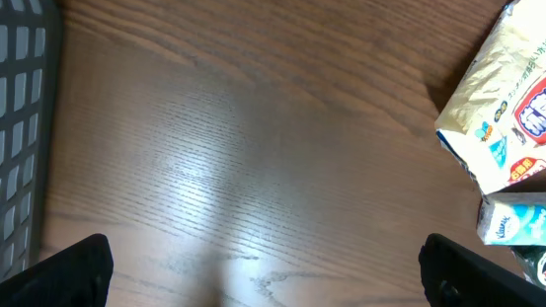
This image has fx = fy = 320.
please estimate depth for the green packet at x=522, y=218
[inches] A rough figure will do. 13in
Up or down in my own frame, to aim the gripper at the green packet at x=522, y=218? down
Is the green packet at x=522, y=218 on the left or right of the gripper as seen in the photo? right
